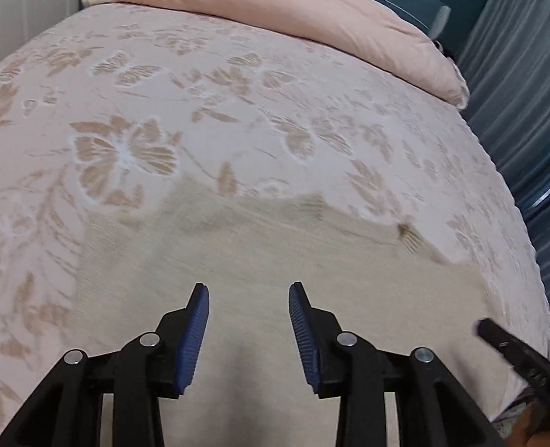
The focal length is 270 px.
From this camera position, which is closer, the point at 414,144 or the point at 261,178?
the point at 261,178

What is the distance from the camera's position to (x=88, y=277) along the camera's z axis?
0.172m

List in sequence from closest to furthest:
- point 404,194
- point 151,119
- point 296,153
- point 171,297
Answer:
1. point 171,297
2. point 151,119
3. point 296,153
4. point 404,194

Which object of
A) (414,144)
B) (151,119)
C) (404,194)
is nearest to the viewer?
(151,119)

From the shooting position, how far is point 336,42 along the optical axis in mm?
770

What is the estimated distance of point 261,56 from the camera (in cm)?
51.6

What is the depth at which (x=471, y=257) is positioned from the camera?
0.411 m

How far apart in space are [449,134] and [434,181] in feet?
1.701

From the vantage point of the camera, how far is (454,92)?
1.117 metres

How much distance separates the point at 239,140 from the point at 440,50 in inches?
86.67

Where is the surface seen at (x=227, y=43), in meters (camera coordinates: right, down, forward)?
(-0.100, -0.415, 0.503)

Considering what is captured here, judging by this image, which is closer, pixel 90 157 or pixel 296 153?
pixel 90 157

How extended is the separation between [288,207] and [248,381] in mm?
172

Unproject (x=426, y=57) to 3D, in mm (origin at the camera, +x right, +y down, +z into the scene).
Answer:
(802, -831, 998)

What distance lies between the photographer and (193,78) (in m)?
0.375

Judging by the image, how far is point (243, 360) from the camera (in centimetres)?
18.2

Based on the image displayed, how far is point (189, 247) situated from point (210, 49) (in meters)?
0.461

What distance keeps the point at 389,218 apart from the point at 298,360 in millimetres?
245

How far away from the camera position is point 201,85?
14.53 inches

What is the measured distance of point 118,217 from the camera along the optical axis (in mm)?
211

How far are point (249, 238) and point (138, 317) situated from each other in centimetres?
12.0

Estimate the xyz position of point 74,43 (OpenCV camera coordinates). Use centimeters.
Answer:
(-39.9, -37.4, 32.7)

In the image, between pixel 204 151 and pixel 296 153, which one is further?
pixel 296 153
